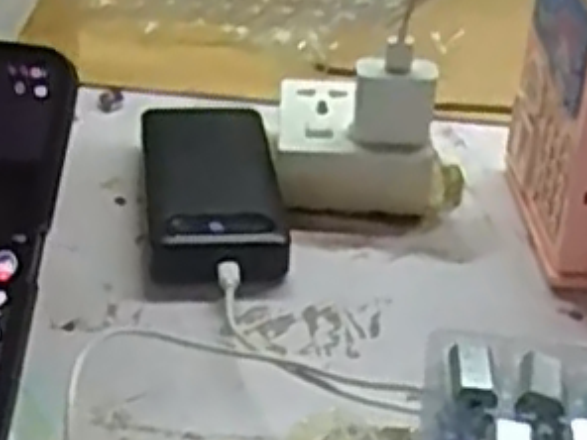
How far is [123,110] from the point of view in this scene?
0.751 meters

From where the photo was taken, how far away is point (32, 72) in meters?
0.443

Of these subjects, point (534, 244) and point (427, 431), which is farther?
point (534, 244)

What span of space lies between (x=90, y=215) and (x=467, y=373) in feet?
1.079

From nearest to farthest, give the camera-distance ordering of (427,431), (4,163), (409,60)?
(427,431), (4,163), (409,60)

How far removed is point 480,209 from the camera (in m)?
0.680

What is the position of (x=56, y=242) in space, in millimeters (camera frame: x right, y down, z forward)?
(-128, 12, 638)

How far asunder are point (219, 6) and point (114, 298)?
307 millimetres

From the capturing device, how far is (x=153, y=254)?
23.77 inches

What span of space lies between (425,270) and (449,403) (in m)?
0.239

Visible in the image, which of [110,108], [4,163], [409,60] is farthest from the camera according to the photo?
[110,108]

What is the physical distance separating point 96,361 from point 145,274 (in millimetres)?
80

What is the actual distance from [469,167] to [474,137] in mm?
32

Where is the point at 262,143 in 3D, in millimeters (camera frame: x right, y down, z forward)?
(-18, -43, 680)

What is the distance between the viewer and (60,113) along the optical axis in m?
0.442

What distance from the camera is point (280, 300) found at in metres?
0.594

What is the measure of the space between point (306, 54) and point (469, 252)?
22.2 centimetres

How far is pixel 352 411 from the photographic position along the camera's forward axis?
1.632 ft

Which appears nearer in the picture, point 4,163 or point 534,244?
point 4,163

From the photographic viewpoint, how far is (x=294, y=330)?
1.890 feet

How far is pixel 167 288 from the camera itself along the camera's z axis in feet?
1.958

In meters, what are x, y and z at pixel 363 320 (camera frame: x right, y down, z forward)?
(0.035, 0.050, 0.587)
